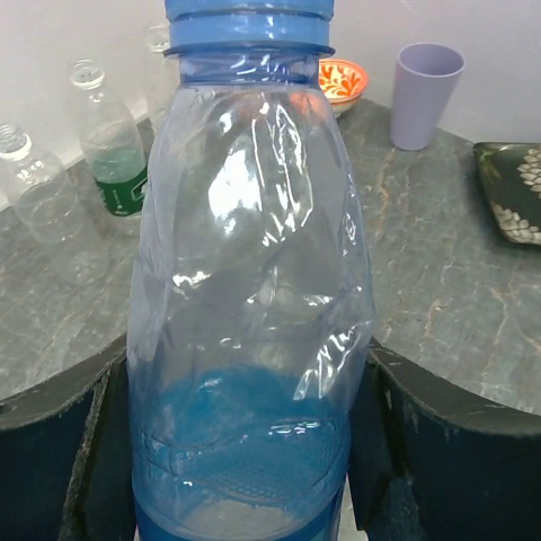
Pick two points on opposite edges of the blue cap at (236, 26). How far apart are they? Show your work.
True size ≈ 2.9 cm
Endpoints: (170, 26), (328, 26)
Apparent size = 328 - 170 = 158 px
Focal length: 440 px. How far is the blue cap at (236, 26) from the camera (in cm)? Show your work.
Distance from the camera = focal length × true size / apparent size = 440 × 2.9 / 158 = 8.1 cm
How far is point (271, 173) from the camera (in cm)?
8.0
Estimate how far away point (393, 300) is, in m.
0.509
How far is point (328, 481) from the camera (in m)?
0.094
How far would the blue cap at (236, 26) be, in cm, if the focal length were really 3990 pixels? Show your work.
Distance from the camera = focal length × true size / apparent size = 3990 × 2.9 / 158 = 73.2 cm
